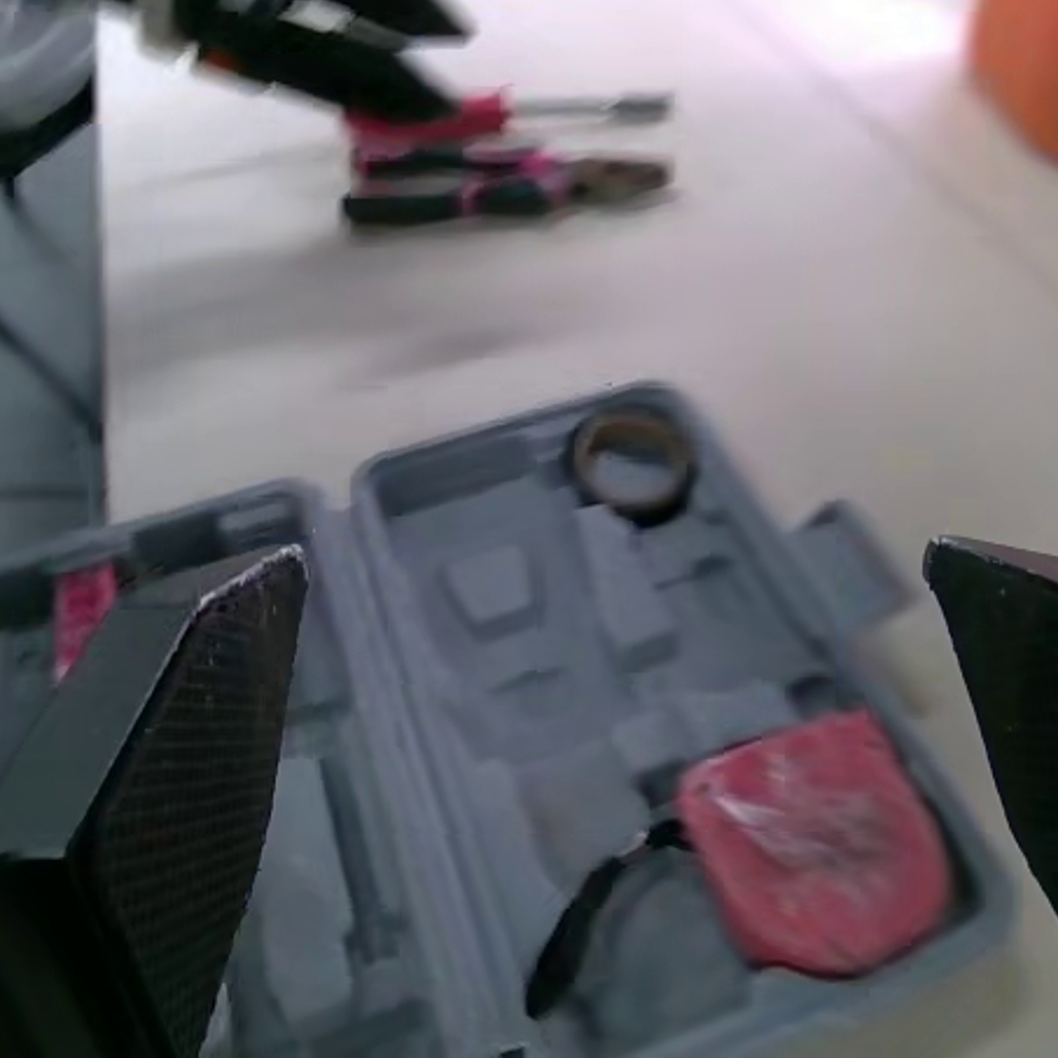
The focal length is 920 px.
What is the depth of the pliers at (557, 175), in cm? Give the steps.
Actual size ≈ 15.0 cm
Edge pixels: (354, 190), (669, 168)
Apparent size = √((669 - 354)² + (190 - 168)²) = 316 px
Depth = focal length · actual size / apparent size = 920 · 15.0 / 316 = 43.7 cm
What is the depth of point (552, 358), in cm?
36.0
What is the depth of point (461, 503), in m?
0.309
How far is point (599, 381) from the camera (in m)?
0.350
